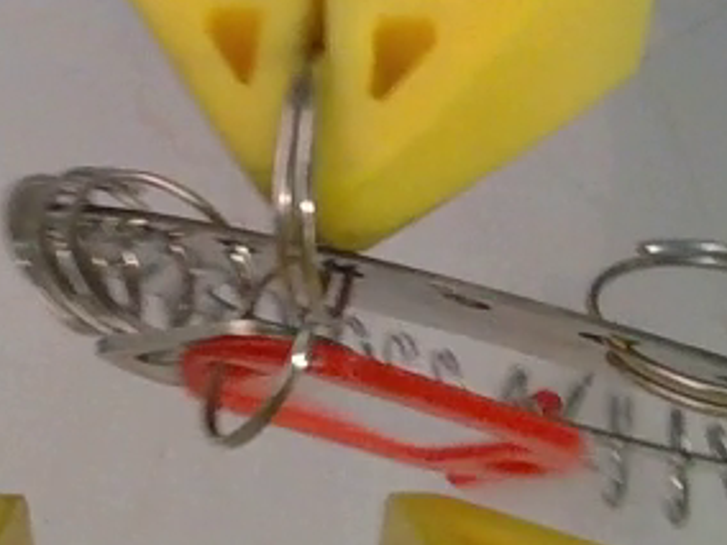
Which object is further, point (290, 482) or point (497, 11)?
point (290, 482)

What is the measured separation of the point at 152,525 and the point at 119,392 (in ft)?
0.145

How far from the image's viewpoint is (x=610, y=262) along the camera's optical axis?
29.7cm

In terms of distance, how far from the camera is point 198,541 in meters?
0.311

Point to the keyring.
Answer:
[293,159]

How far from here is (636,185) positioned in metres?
0.300

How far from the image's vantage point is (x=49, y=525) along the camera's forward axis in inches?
12.88

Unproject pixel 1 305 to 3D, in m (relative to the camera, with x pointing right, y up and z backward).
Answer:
(-0.132, -0.013, -0.355)

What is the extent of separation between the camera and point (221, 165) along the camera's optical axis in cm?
34.1

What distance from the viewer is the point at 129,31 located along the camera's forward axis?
368 millimetres

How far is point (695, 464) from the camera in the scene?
0.901 ft

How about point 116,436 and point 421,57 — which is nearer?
point 421,57

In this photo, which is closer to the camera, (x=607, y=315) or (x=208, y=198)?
(x=607, y=315)

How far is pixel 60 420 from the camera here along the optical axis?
0.336 metres

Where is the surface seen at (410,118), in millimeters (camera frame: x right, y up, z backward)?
(3, 11, -76)

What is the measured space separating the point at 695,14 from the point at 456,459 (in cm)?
14.6

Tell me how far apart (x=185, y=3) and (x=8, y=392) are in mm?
295

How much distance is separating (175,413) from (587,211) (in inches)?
5.53
